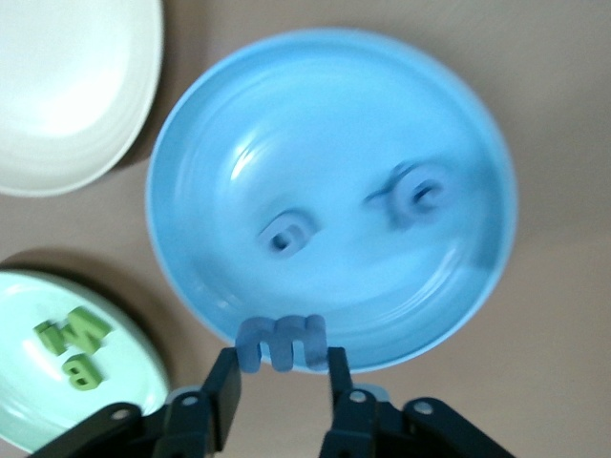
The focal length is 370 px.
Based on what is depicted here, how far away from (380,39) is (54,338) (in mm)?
313

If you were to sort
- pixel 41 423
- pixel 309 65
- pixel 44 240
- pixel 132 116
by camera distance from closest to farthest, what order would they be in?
pixel 309 65 < pixel 132 116 < pixel 44 240 < pixel 41 423

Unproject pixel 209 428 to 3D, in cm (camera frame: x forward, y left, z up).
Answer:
(10.3, 2.8, -5.6)

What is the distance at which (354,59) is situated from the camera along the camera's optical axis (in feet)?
0.56

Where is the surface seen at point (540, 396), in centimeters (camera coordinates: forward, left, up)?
(26.0, -16.6, -11.8)

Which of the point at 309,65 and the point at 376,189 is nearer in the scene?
the point at 309,65

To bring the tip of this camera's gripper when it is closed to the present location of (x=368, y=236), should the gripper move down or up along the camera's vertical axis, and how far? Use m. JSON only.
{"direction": "up", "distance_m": 0.056}

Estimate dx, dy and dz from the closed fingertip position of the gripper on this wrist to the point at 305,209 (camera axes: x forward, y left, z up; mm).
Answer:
(55, -10, 72)

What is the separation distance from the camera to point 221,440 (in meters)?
0.13

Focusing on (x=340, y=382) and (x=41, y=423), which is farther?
(x=41, y=423)

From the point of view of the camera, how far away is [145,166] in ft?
0.75

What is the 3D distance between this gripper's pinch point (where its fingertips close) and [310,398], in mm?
148

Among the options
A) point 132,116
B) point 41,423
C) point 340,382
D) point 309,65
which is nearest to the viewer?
point 340,382

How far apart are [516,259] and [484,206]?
5.3 centimetres

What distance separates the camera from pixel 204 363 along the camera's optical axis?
29.1 cm

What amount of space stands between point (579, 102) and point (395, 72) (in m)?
0.10

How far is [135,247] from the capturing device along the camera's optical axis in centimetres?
25.4

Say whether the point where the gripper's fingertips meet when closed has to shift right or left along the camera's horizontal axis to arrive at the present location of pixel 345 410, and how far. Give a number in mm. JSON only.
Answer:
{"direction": "right", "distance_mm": 22}

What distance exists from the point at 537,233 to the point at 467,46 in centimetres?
11.2

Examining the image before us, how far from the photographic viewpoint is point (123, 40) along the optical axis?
0.636ft

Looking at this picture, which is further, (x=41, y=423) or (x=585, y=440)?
(x=41, y=423)

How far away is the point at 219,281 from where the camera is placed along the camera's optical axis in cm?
24.0

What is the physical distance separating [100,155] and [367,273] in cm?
17.0

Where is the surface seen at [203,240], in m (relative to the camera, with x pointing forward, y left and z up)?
(0.230, 0.065, -0.006)

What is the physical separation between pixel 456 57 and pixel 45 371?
15.26 inches

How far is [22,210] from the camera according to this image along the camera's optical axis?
0.25 metres

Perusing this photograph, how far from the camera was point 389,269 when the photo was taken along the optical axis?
0.741 ft
